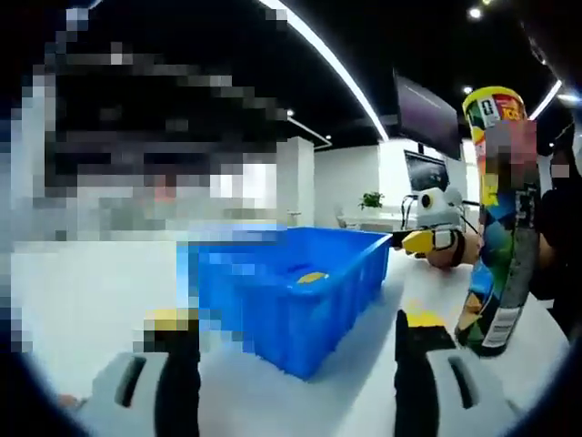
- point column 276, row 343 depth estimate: 100 mm.
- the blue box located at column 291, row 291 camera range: 85 mm.
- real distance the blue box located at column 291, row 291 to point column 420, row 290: 224 mm.
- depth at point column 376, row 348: 120 mm.
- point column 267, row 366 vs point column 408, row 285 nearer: Point column 267, row 366.
